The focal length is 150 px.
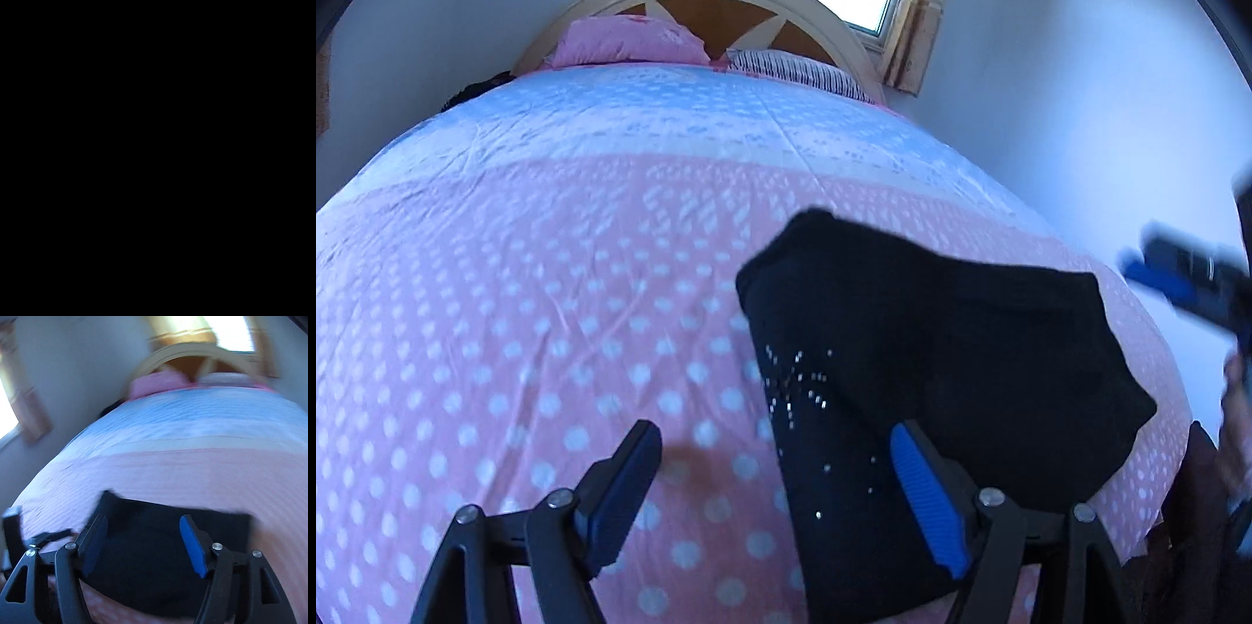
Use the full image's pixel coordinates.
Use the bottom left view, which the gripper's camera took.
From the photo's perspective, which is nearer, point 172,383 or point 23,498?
point 23,498

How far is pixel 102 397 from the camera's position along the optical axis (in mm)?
1959

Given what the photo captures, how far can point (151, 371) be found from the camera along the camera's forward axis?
4.959 ft

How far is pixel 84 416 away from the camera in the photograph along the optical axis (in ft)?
5.869

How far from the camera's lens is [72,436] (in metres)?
1.615

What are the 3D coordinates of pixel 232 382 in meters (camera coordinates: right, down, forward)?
(0.754, -0.828, 1.043)

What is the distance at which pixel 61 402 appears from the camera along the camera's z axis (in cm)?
141.3

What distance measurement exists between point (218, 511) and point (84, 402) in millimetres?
2163

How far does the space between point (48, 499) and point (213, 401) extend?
92.8 cm

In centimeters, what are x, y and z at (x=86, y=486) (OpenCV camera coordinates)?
(-19.9, 4.6, 39.9)

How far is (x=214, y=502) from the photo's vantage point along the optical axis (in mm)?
236

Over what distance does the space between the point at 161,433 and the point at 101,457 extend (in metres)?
0.240

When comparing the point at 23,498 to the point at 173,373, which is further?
the point at 173,373

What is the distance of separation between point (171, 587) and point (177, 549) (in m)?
0.050

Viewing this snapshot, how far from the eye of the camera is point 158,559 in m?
0.159

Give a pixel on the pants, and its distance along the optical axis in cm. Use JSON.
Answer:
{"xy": [153, 560], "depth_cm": 15.9}

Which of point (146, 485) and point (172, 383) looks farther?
point (172, 383)

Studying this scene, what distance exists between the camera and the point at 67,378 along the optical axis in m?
1.419
